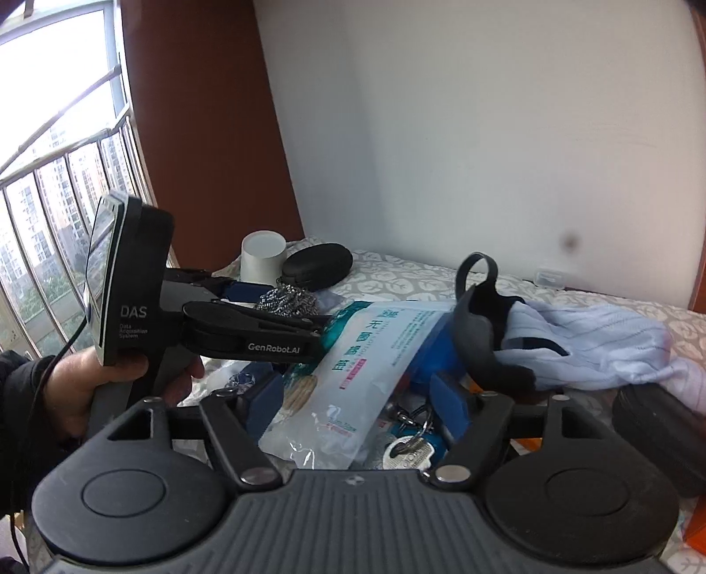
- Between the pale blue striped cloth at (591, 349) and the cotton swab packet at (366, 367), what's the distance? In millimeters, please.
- ~121 mm
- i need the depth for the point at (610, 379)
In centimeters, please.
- ~12.0 cm
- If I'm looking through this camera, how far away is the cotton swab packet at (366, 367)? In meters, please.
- ~0.170 m
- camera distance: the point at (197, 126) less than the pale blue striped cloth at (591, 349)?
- No
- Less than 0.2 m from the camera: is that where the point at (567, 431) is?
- Yes
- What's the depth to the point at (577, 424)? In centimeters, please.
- ~6.9 cm
